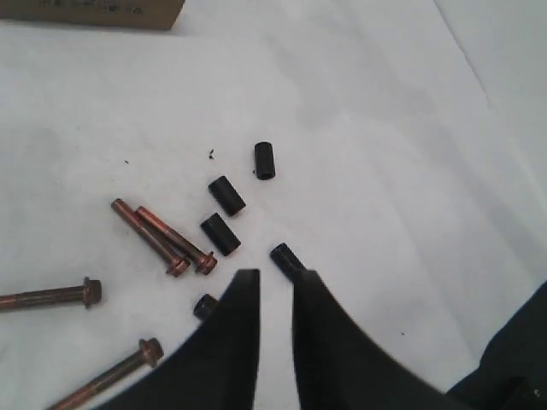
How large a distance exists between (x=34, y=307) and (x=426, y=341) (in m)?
0.349

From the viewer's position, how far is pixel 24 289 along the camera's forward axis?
0.264 metres

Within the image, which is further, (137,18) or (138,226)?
(137,18)

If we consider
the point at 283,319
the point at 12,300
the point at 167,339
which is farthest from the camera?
the point at 283,319

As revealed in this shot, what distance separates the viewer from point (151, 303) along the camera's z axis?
30.0 centimetres

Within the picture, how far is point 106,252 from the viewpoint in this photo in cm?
29.8

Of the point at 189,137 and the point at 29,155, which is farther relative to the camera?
the point at 189,137

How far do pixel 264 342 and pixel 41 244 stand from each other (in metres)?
0.177

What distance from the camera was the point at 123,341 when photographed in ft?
0.924

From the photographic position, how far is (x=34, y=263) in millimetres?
272

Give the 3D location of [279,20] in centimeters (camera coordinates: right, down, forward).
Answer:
(0.6, -19.8, 50.4)

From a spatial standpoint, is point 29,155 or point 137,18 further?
point 137,18

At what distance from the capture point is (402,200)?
1.613 ft

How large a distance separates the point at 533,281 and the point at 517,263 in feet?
0.114

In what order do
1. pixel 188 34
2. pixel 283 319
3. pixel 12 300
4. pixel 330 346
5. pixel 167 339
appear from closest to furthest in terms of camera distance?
1. pixel 330 346
2. pixel 12 300
3. pixel 167 339
4. pixel 283 319
5. pixel 188 34

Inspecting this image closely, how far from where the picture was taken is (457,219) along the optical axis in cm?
53.3

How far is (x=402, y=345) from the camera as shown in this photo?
1.332 feet

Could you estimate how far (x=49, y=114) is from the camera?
1.036 feet

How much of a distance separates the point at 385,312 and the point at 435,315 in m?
0.070

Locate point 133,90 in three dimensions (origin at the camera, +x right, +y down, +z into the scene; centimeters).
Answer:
(-12.0, -8.2, 36.1)

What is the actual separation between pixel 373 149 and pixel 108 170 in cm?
30.5

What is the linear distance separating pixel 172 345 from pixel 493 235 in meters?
0.449

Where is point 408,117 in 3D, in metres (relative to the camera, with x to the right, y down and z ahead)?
(0.181, -0.093, 0.569)
